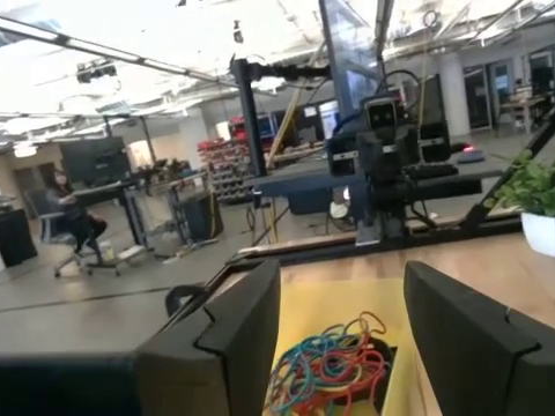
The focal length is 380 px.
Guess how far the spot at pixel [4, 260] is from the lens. That's 4.19 meters.
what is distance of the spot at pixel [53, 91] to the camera The camera is 4.61 meters from the spot at pixel [53, 91].
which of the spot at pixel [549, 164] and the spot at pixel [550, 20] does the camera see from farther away Probably the spot at pixel [550, 20].
